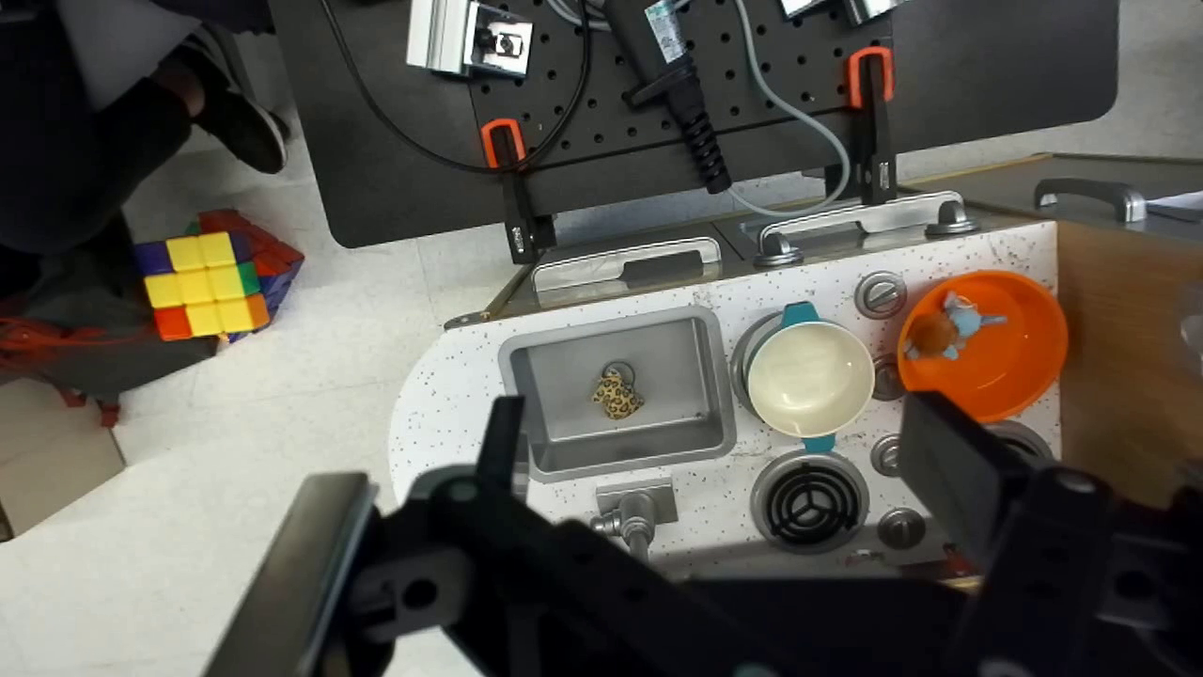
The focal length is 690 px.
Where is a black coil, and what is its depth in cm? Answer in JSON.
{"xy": [813, 506], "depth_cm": 79.8}
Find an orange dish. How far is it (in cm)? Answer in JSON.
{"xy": [1023, 367], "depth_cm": 70.3}
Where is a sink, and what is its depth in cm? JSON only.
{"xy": [672, 375], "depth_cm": 87.0}
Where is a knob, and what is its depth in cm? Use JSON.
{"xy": [887, 377], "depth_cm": 74.8}
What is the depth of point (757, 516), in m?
0.813
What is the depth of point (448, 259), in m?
1.444
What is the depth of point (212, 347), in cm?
148.1
